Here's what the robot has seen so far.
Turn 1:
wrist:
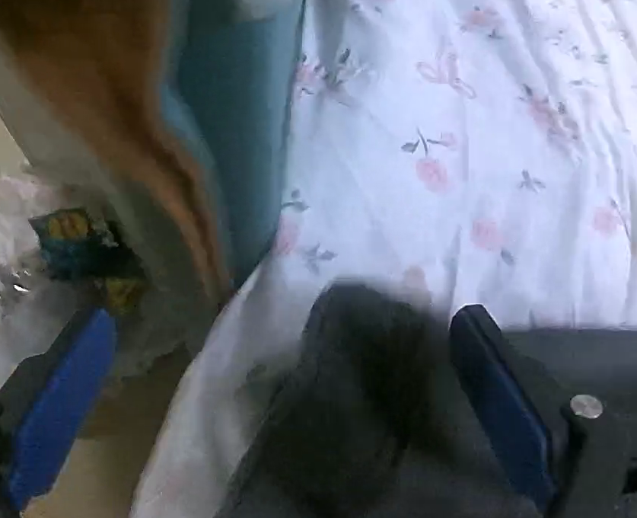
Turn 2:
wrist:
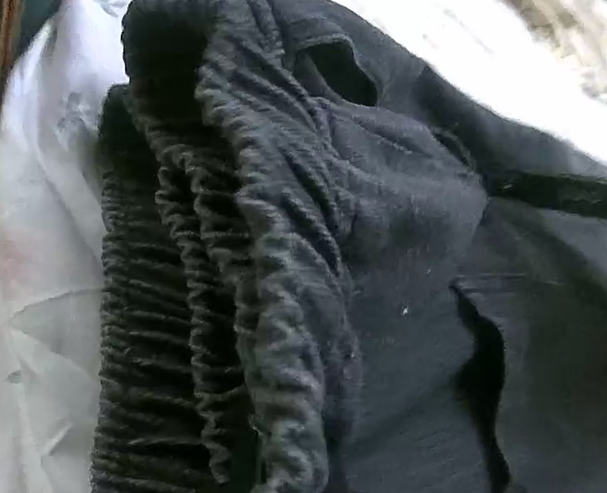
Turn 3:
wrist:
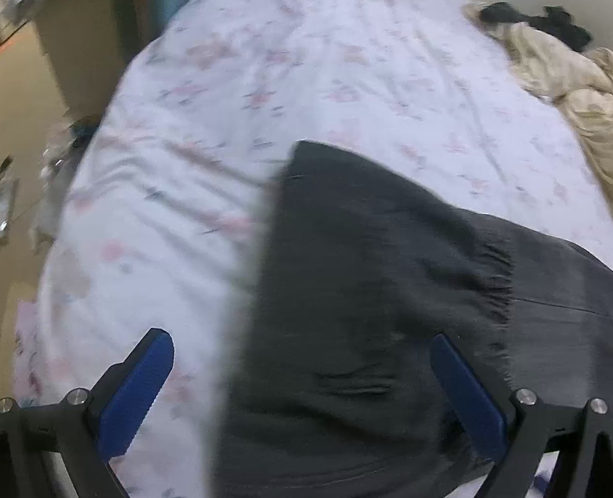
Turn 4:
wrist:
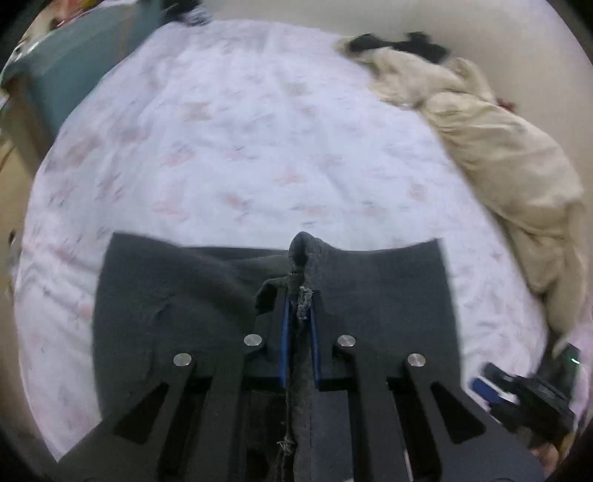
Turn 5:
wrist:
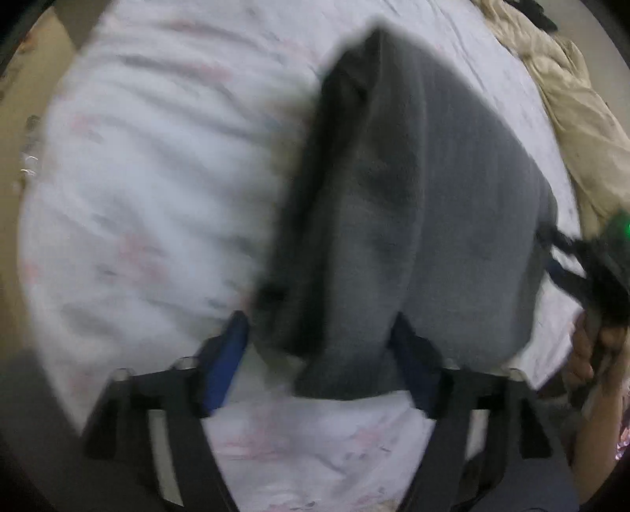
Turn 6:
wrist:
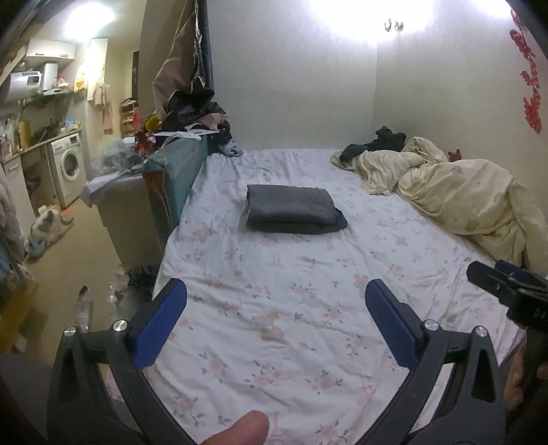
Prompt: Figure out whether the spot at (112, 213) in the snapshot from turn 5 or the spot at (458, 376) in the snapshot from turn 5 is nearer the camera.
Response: The spot at (458, 376) in the snapshot from turn 5 is closest.

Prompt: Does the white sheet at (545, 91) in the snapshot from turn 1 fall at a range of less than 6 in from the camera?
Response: no

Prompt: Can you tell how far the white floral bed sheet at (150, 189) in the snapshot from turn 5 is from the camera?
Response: Estimated at 4.0 in.

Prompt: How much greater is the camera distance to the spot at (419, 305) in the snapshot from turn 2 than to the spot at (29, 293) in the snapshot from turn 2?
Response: 2.4 in, approximately.

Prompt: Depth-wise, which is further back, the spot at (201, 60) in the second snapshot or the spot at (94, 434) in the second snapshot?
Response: the spot at (201, 60) in the second snapshot

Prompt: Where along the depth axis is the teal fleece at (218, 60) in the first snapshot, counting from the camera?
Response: Roughly 4.1 in.

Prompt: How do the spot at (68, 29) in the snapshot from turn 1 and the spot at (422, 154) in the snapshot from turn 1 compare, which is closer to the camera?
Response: Looks like the spot at (68, 29) in the snapshot from turn 1.

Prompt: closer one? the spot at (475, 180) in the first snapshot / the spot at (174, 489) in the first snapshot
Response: The spot at (174, 489) in the first snapshot, I think.

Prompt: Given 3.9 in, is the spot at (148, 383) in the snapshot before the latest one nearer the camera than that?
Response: yes

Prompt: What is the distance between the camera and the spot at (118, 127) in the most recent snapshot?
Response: Approximately 87.3 in.

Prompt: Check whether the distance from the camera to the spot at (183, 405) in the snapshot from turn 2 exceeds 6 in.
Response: no

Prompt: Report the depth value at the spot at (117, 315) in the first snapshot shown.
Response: Close to 22.5 in.

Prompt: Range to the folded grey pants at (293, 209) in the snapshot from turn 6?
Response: I'd say 23.3 in.

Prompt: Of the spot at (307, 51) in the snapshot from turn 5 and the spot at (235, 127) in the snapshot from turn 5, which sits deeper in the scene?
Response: The farther one is the spot at (307, 51) in the snapshot from turn 5.

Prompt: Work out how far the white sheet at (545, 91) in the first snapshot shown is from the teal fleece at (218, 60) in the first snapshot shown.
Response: About 10.9 in apart.

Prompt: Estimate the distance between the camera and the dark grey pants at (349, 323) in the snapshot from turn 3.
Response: It's 7.4 in away.

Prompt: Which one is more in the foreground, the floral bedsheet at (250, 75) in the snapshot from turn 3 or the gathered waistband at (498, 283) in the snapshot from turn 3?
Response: The gathered waistband is nearer.

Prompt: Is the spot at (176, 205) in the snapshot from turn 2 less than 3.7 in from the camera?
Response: no

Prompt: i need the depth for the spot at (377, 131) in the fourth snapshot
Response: The spot at (377, 131) in the fourth snapshot sits about 17.5 in away.

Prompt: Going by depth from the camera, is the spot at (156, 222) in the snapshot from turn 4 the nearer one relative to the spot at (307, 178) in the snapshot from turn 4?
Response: yes

